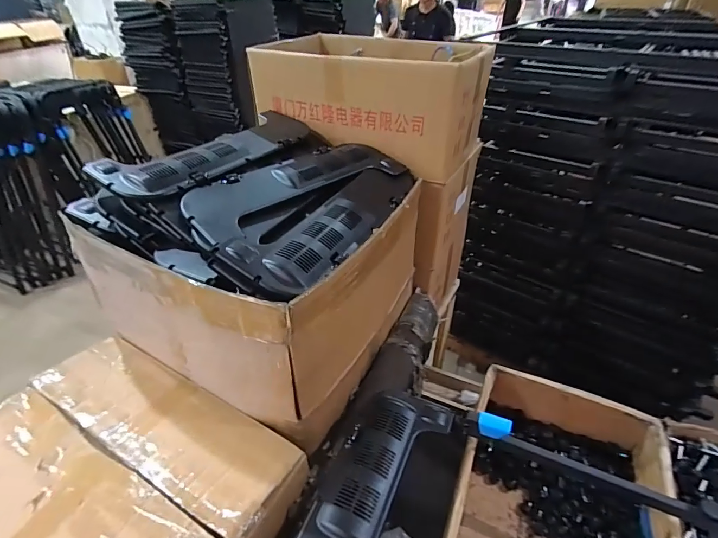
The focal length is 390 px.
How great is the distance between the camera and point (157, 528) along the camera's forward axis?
1.848 ft

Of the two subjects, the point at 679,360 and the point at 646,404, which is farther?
the point at 646,404

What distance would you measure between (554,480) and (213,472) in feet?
2.244

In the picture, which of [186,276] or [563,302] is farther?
[563,302]

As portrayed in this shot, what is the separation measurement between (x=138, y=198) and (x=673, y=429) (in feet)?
3.813

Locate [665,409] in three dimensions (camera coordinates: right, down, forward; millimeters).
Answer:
(1133, 521, 1448)

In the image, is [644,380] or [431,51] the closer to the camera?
[431,51]

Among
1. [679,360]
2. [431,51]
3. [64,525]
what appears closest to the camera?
[64,525]

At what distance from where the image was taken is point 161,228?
26.43 inches

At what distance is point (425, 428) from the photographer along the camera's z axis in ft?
2.335

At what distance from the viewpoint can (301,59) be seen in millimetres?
895

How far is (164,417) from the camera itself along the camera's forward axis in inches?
27.94

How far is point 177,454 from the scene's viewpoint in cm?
64.6

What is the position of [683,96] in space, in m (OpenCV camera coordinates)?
(1.236, -0.657, 1.493)

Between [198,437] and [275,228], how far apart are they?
0.388 metres

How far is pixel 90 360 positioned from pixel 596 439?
110.3cm

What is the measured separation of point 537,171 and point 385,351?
35.33 inches

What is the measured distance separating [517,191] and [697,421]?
103.6 centimetres

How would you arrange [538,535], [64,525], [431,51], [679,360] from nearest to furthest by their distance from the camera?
[64,525]
[538,535]
[431,51]
[679,360]

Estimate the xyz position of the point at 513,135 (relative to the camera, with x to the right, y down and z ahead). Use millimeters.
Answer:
(533, -462, 1352)

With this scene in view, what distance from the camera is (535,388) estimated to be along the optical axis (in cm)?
87.8

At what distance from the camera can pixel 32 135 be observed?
2218mm

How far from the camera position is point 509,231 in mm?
1721
